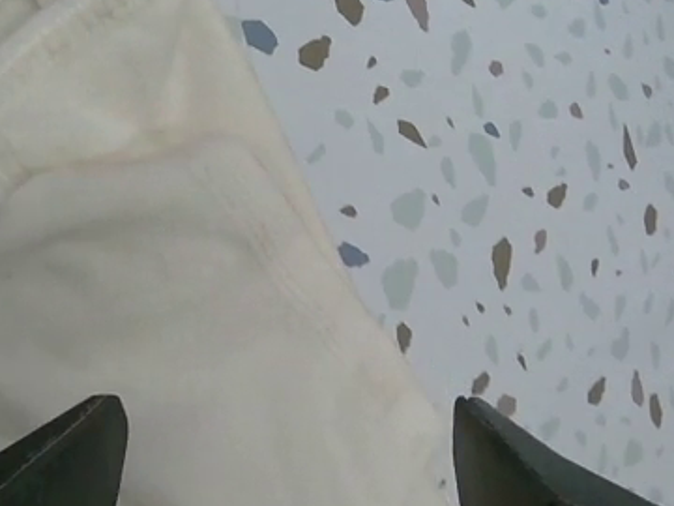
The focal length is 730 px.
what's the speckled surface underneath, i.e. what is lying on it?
a cream cloth
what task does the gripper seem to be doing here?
probably handling or folding fabric
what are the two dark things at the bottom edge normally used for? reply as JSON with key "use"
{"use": "gripping and holding objects"}
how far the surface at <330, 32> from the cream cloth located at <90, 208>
12.6 cm
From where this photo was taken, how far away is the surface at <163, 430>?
23.7 cm
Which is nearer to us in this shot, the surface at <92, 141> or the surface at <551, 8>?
the surface at <92, 141>
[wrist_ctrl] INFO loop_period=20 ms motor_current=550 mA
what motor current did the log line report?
550 mA
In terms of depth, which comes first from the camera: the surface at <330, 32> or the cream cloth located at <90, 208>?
the cream cloth located at <90, 208>
